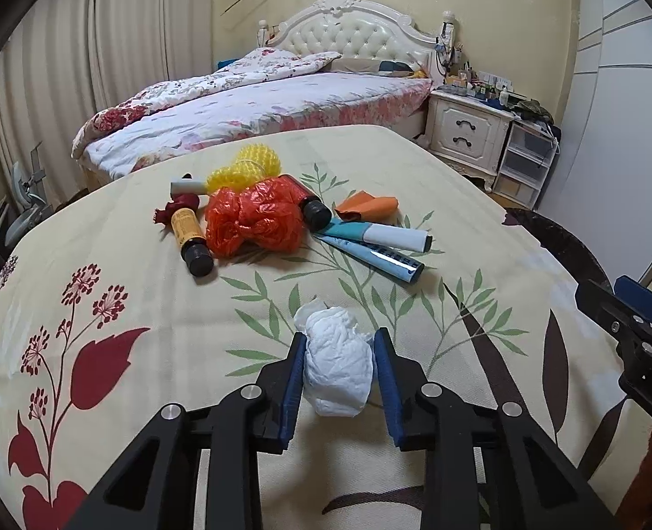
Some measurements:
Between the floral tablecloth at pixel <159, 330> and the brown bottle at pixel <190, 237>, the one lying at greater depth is the brown bottle.
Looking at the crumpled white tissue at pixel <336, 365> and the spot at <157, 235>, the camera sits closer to the crumpled white tissue at pixel <336, 365>.
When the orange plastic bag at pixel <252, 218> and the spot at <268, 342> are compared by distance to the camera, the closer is the spot at <268, 342>.
